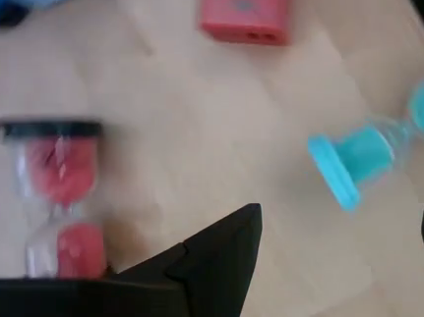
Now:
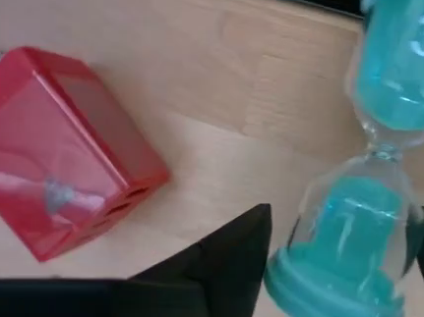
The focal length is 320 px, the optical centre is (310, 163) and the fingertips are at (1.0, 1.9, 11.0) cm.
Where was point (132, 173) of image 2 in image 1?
[281, 25]
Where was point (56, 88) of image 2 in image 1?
out of view
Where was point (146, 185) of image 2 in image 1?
[277, 37]
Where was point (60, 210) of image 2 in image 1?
[234, 10]
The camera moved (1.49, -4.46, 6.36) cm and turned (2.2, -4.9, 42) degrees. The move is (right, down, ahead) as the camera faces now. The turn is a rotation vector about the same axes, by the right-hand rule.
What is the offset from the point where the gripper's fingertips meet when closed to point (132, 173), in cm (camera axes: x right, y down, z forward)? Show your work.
In image 1: (281, 25)
Lens distortion: small
With the camera's turn undone = (281, 25) rotated by (-2.2, 4.9, -42) degrees = (228, 84)
Disparity in x = 228 - 132 = 96 px
Pixels from centre = 228 - 310 = -82 px
Depth = (focal length * move right - pixels from centre * move ahead) / disparity = (320 * 1.49 - (-82) * 6.36) / 96 = (476.8 - (-521.52)) / 96 = 998.32 / 96 = 10.4 cm
Right of the camera = (x - centre x) * depth / focal length = (132 - 310) * 10.4 / 320 = -5.8 cm
Down from the camera = (y - centre y) * depth / focal length = (173 - 163) * 10.4 / 320 = 0.3 cm
From the fingertips = (right, down, depth) - fingertips = (-5.8, 0.3, 10.4) - (1.0, 1.9, 11.0) = (-6.8, -1.6, -0.6) cm
Is that point where the fingertips would close? no
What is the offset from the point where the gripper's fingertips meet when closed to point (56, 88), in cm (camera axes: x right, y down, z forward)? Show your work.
In image 1: out of view, so can't triangulate
Depth by eye ~ 9.8 cm
Right of the camera ~ -7.9 cm
Down from the camera ~ -2.3 cm
From the fingertips = (right, down, depth) - fingertips = (-7.9, -2.3, 9.8) - (1.0, 1.9, 11.0) = (-8.9, -4.2, -1.2) cm
Is that point where the fingertips would close? no
